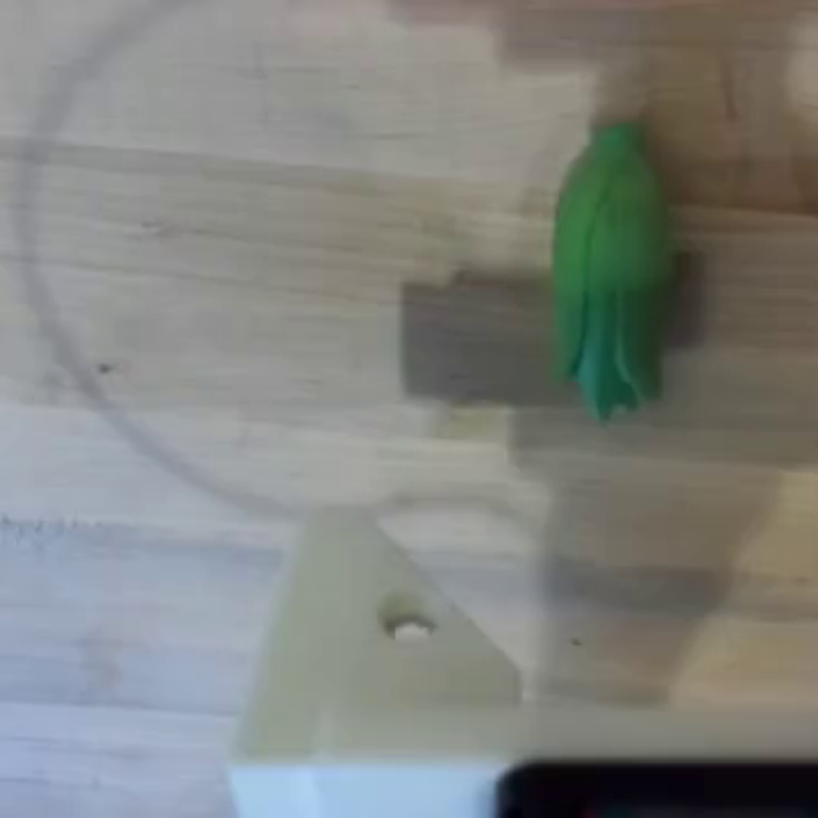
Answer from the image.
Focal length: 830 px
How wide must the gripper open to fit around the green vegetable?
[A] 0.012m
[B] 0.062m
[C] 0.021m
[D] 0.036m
D
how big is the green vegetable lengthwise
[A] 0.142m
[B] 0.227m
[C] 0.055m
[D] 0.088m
D
